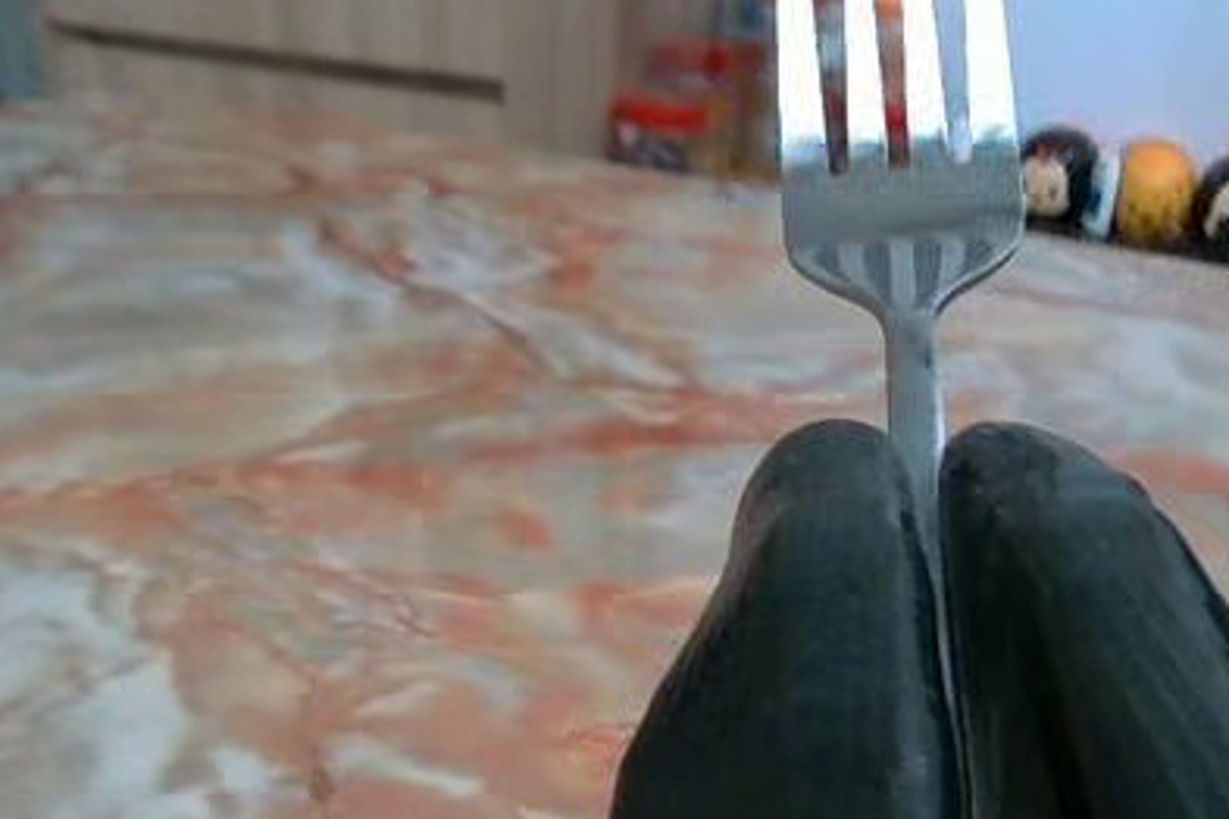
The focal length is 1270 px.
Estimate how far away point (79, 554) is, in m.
0.340
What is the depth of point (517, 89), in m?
1.179
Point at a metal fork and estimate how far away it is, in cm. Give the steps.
Position in the image: (889, 232)
Edges: (782, 198), (1022, 182)
Apparent size = sqrt((1022 - 782)**2 + (198 - 182)**2) = 241 px
Physical size ~ 2.4 cm
Depth = focal length * physical size / apparent size = 1270 * 2.4 / 241 = 12.6 cm
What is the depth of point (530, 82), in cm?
119.9
